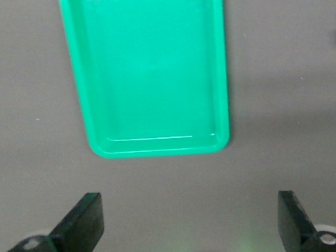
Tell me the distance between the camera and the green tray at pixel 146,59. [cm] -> 54.2
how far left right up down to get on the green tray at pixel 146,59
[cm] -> left: 10.6 and up: 9.7
